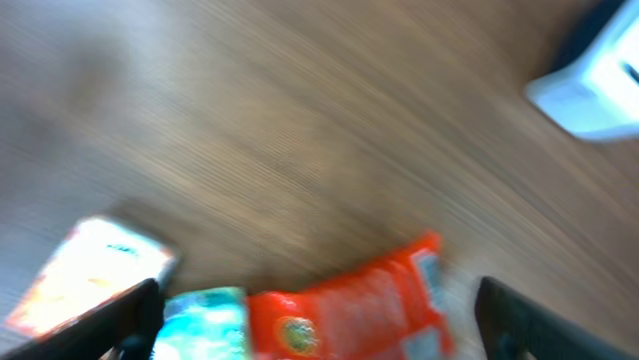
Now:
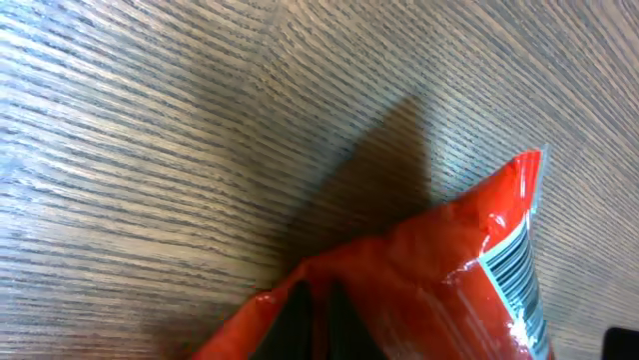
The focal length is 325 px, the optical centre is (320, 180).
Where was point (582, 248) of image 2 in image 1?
hidden
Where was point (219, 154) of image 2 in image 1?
[317, 211]
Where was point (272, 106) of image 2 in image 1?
[335, 198]
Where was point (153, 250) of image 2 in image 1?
[292, 242]
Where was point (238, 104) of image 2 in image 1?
[325, 196]
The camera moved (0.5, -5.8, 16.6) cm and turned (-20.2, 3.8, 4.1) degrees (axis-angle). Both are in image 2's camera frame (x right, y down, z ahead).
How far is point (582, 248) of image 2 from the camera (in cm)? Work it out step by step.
Match in image 1: hidden, so can't triangulate
Estimated depth: about 17.1 cm
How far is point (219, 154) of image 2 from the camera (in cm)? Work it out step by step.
Match in image 1: (317, 211)
Lens distortion: small
Without the rotation = (317, 211) rotated by (20.2, -3.8, -4.1) degrees = (293, 95)
Parallax in x = 293 - 219 = 74 px
Pixels from centre = 293 - 320 = -27 px
Depth = (focal length * move right - pixels from centre * move ahead) / parallax = (325 * 0.5 - (-27) * 16.6) / 74 = (162.5 - (-448.2)) / 74 = 610.7 / 74 = 8.3 cm
